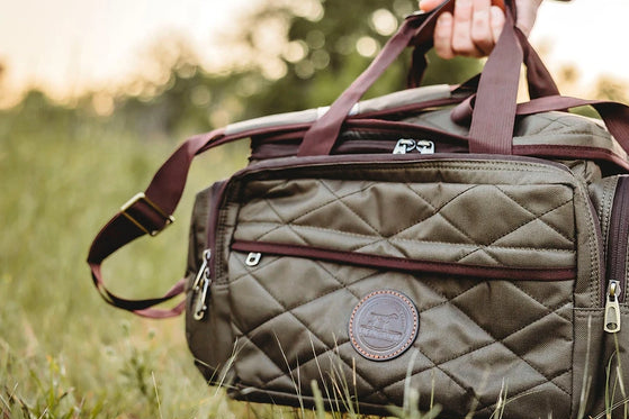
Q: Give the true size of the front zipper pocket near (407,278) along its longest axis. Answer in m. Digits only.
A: 0.309
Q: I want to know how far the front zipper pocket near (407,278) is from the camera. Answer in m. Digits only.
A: 0.718
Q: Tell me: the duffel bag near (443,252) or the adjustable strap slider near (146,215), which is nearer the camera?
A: duffel bag
